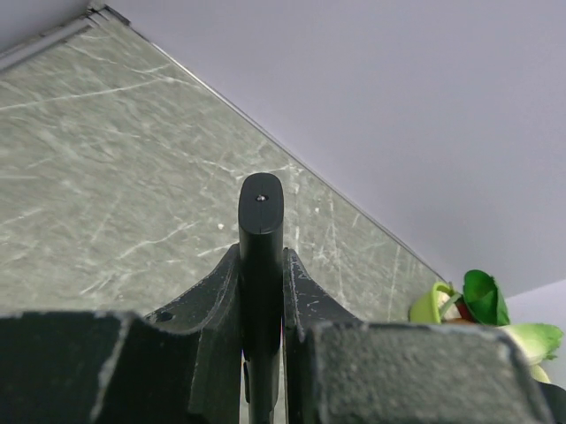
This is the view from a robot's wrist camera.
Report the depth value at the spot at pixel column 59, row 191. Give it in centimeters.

approx. 38.9 cm

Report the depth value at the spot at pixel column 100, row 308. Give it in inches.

approx. 14.0 in

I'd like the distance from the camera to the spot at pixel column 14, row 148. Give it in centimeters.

approx. 38.0 cm

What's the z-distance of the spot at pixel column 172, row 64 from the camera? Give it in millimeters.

approx. 643 mm

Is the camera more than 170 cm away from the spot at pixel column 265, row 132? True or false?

false

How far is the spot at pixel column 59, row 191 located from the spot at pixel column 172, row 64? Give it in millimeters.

approx. 362 mm

